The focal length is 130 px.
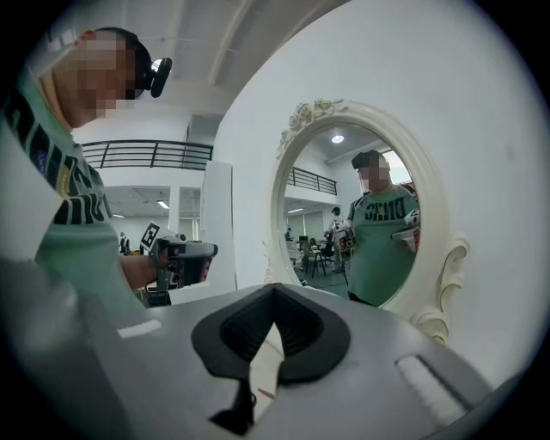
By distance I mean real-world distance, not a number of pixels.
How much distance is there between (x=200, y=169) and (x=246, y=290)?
12.095 feet

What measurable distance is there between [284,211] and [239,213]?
1.810 feet

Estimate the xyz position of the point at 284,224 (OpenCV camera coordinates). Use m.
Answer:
(0.035, 0.020, 0.524)

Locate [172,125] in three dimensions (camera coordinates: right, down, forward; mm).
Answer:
(-3356, -3090, 3001)

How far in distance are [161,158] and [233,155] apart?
329.6 centimetres

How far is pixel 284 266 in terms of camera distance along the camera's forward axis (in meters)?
0.489

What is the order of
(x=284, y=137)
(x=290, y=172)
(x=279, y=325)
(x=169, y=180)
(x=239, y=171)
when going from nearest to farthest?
(x=279, y=325) → (x=284, y=137) → (x=290, y=172) → (x=239, y=171) → (x=169, y=180)

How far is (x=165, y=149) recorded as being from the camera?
2.730 meters

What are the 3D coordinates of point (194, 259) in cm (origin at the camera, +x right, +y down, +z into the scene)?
(-17.5, 8.7, 24.9)

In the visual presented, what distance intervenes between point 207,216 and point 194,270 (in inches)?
35.82

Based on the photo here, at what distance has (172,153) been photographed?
285.8 cm

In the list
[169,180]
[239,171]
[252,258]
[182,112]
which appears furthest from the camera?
[182,112]

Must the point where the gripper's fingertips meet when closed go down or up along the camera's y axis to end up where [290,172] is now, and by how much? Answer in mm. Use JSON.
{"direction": "up", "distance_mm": 236}

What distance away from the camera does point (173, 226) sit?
7.953ft

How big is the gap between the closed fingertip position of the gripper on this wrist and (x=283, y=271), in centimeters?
40.6

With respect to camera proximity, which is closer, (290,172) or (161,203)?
(290,172)

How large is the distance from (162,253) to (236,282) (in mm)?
1024

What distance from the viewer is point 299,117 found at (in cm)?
34.1

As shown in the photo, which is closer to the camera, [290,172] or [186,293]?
[290,172]

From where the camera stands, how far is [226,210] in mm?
1149

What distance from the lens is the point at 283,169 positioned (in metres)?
0.481

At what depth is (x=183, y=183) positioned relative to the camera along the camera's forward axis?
2.635 m

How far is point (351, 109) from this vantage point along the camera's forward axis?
22.1 cm

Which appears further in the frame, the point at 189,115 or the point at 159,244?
the point at 189,115

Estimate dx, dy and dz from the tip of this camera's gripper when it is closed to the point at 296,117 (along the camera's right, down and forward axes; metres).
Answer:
(0.073, -0.378, 0.241)

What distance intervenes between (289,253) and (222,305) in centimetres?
45.7

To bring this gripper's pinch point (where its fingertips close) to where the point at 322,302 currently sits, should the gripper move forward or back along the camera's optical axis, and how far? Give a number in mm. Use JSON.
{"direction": "back", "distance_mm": 33}
